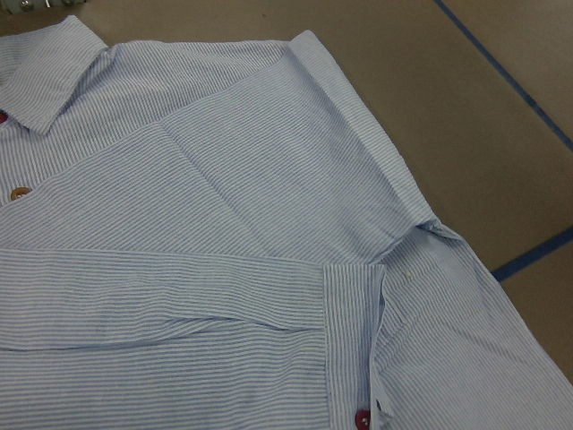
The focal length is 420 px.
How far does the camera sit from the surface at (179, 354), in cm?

The surface at (179, 354) lies at roughly 24.3 centimeters from the camera.

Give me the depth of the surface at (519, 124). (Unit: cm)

The surface at (519, 124) is at a depth of 39.0 centimeters.

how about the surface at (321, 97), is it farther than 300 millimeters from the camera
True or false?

True

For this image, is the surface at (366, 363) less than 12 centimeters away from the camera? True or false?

False

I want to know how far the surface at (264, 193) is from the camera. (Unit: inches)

The surface at (264, 193) lies at roughly 12.1 inches from the camera.

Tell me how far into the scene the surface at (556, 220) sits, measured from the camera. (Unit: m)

The surface at (556, 220) is at a depth of 0.344 meters.

